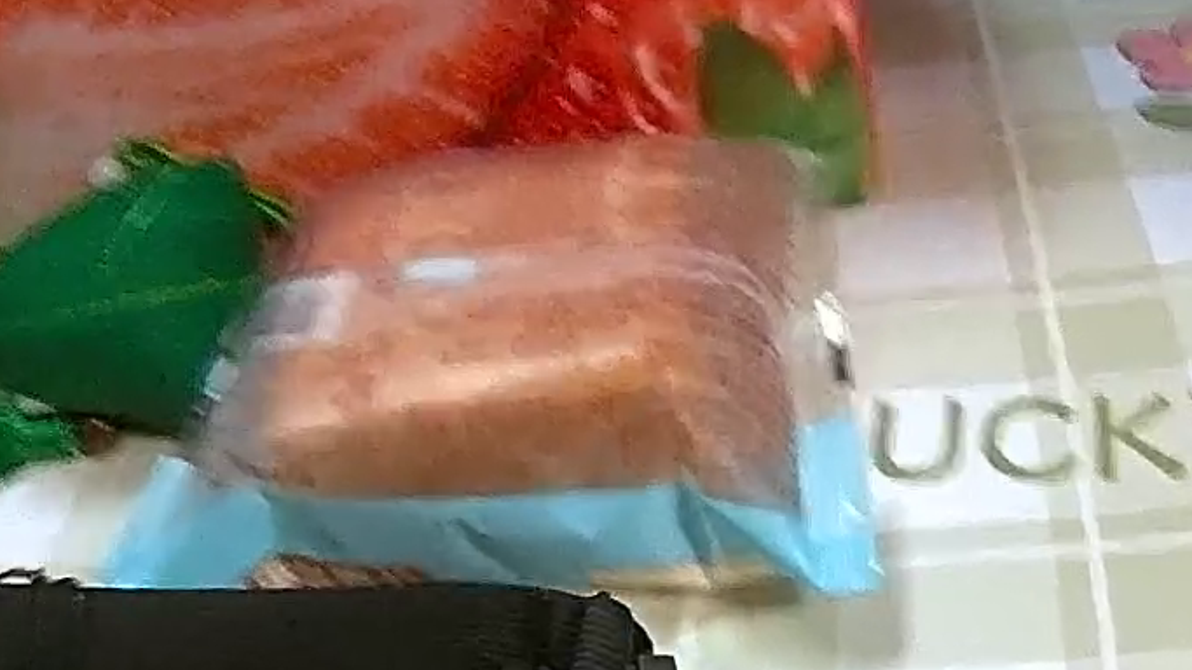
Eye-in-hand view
Splitting the image down the middle, would the right piece hold more or less of the green tasselled sachet near (x=98, y=320) than the left piece?
A) less B) more
A)
Compared with the right side of the image, does the left side show less or more of the green tasselled sachet near (x=98, y=320)?
A) more B) less
A)
